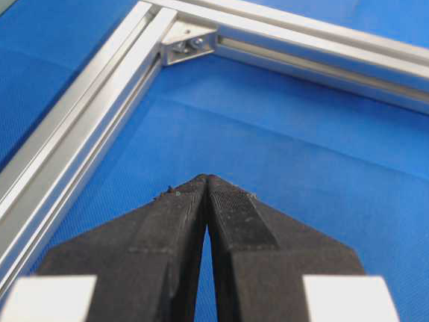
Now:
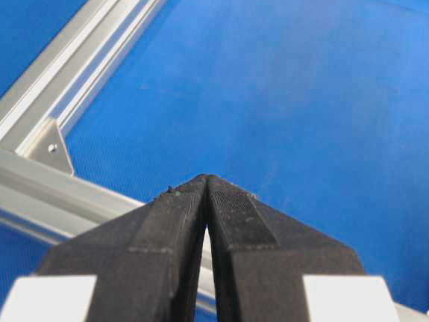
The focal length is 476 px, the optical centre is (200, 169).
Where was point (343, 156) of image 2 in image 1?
out of view
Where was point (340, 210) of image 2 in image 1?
out of view
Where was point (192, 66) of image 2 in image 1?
hidden
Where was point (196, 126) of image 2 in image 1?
out of view
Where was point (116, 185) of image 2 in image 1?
out of view
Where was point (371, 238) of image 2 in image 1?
out of view
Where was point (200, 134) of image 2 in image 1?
out of view
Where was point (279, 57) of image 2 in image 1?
hidden
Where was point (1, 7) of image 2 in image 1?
out of view
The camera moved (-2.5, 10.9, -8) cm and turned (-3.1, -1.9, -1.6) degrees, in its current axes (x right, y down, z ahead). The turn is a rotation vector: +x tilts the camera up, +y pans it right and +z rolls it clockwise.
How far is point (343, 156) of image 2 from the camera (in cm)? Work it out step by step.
Match in image 1: out of view, so can't triangulate
Depth by eye ~ 27.0 cm
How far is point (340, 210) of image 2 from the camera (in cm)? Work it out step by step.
Match in image 1: out of view, so can't triangulate
Depth by eye ~ 25.1 cm
